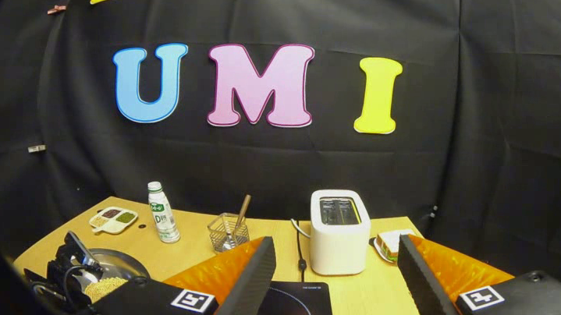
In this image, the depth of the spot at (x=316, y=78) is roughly 86.5 centimetres.
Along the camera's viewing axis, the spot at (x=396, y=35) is 80.8 centimetres out.
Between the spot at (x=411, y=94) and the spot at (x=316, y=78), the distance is 39.1 centimetres.
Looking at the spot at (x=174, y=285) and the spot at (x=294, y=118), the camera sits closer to the spot at (x=174, y=285).
